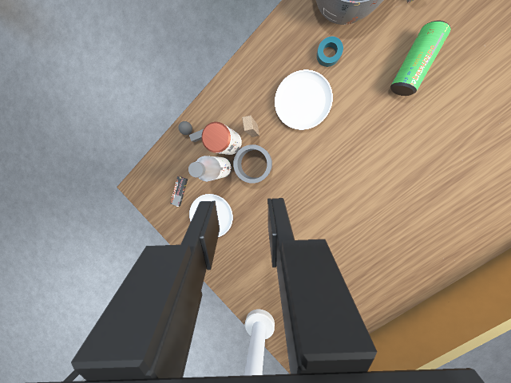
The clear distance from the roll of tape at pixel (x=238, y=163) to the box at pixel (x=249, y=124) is 24 mm.
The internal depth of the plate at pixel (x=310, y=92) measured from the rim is 13 mm.
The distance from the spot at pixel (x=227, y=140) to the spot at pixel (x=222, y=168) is 71 mm.
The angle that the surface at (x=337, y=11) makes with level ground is 85°.
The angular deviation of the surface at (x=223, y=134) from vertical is 89°.
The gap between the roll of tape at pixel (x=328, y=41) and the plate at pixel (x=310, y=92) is 25 mm.
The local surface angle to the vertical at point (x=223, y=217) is 90°.
